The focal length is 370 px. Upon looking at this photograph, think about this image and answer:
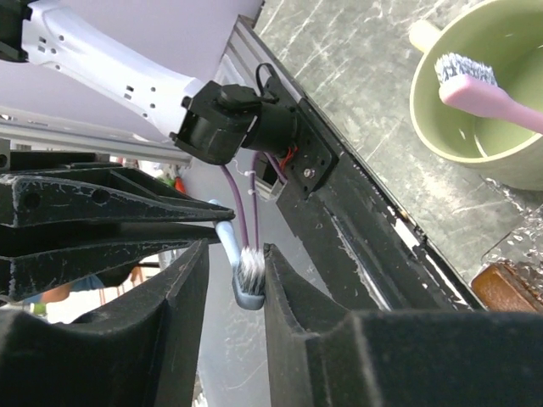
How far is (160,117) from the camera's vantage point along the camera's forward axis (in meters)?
0.403

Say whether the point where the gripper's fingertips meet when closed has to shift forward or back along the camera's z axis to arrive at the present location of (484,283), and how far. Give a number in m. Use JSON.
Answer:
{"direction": "forward", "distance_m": 0.059}

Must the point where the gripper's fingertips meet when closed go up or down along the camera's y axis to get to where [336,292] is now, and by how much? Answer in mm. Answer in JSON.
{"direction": "down", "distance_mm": 78}

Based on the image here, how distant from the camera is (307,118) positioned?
1.533ft

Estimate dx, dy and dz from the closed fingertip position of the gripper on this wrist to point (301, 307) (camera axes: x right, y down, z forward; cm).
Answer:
(2.2, 0.5, -6.7)

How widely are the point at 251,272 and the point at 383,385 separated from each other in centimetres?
9.8

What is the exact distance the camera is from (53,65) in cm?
39.3

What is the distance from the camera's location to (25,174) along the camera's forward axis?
170 mm

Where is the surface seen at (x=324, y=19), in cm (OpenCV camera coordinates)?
(6.6, -23.1, 46.4)

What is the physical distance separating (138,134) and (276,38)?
364 millimetres

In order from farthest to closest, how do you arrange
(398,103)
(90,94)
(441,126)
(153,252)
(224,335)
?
(90,94)
(224,335)
(398,103)
(441,126)
(153,252)

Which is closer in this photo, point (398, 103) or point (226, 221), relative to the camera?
point (226, 221)

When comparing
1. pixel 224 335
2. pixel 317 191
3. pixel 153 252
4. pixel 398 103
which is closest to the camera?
pixel 153 252

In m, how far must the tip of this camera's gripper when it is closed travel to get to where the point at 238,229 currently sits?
0.443

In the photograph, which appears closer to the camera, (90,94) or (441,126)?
(441,126)

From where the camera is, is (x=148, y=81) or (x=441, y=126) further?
(x=148, y=81)

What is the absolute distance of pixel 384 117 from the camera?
373mm

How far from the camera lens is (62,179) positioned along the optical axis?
179 millimetres

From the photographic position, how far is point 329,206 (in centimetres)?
42.3

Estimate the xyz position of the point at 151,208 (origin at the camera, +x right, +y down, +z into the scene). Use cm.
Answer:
(-6.5, 0.3, 19.6)

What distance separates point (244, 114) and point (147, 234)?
23.9 cm

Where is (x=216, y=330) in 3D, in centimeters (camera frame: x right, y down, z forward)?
(-9.5, 21.7, 62.6)

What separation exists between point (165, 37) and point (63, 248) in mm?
564

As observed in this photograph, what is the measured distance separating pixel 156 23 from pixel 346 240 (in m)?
0.493

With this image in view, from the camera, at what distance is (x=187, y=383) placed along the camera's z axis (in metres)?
0.099

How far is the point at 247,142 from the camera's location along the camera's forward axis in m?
0.451

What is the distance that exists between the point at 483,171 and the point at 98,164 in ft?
0.730
